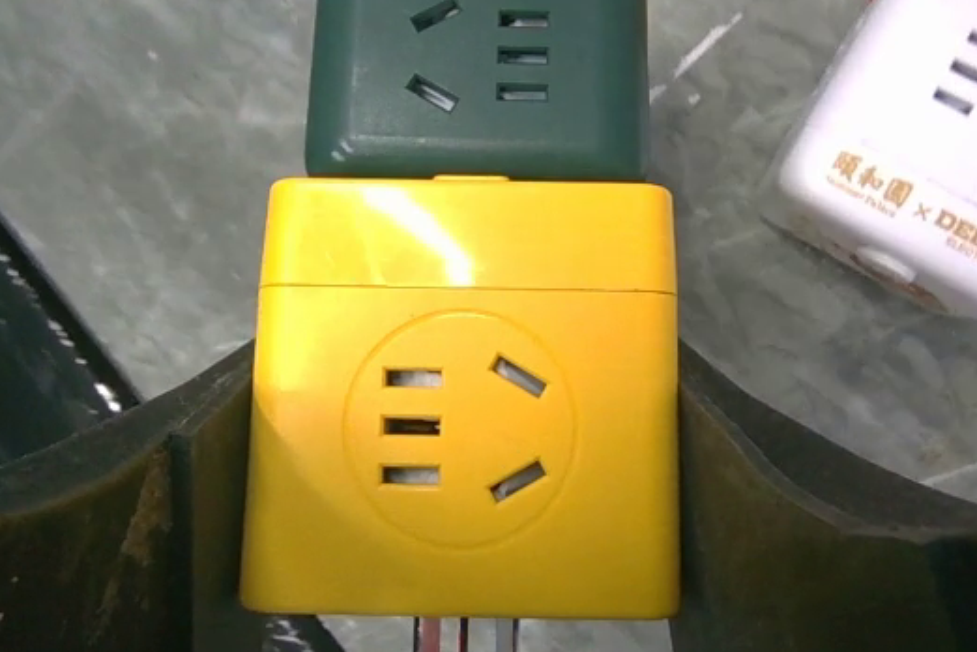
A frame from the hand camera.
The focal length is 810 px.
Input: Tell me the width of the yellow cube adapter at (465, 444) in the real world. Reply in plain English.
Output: It measures about 5.7 centimeters.
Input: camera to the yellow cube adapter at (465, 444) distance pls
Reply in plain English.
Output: The depth is 10.9 centimeters.
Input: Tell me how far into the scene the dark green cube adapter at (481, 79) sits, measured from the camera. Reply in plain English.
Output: I'd say 12.5 centimeters.
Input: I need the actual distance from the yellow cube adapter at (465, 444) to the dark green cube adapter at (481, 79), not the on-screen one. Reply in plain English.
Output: The distance is about 5.5 centimeters.
